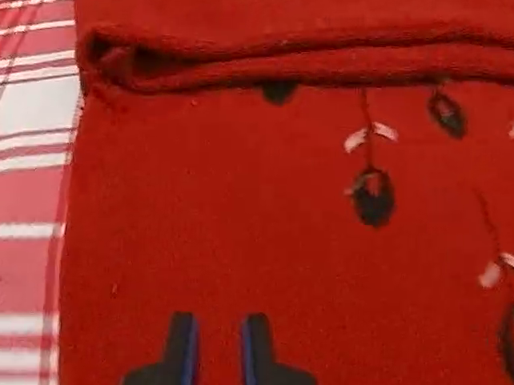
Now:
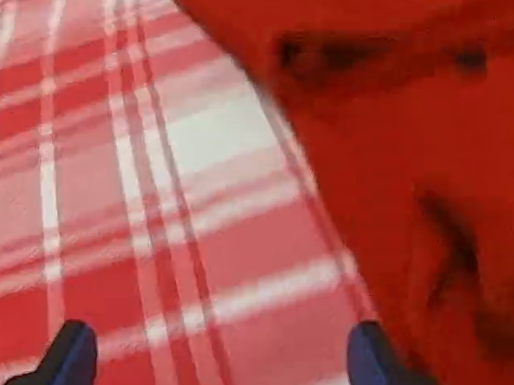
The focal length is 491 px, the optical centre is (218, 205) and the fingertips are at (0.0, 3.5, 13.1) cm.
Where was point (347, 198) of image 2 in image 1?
[89, 176]
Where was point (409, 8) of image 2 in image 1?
[242, 29]
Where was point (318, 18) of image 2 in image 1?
[141, 23]
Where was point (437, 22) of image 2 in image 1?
[262, 47]
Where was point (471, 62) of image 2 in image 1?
[281, 88]
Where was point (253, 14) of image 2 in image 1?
[95, 8]
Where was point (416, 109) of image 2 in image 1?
[196, 117]
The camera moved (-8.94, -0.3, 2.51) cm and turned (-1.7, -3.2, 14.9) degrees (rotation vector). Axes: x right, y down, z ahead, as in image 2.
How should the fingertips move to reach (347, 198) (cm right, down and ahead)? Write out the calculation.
Match in image 1: (89, 176)
Lens distortion: small
Without the rotation = (89, 176) rotated by (1.7, 3.2, -14.9) degrees = (113, 192)
Parallax in x = 113 − 347 = -234 px
Pixels from centre = 113 − 218 = -105 px
Depth = (focal length × move right − pixels from centre × move ahead) / parallax = (491 × (-8.94) − (-105) × 2.51) / (-234) = (-4389.54 − (-263.55)) / (-234) = -4125.99 / (-234) = 17.6 cm
Right of the camera ≈ 4.8 cm
Down from the camera ≈ -0.2 cm
Offset = (right, down, depth) − fingertips = (4.8, -0.2, 17.6) − (0.0, 3.5, 13.1) = (4.8, -3.7, 4.5) cm
Is that point where the fingertips would close? no
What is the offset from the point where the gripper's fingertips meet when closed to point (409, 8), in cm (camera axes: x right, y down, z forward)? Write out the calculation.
Match in image 1: (242, 29)
Lens distortion: too large to triangulate
Depth ≈ 20.6 cm
Right of the camera ≈ 9.0 cm
Down from the camera ≈ -9.3 cm
Offset = (right, down, depth) − fingertips = (9.0, -9.3, 20.6) − (0.0, 3.5, 13.1) = (9.0, -12.8, 7.5) cm
Is that point where the fingertips would close? no
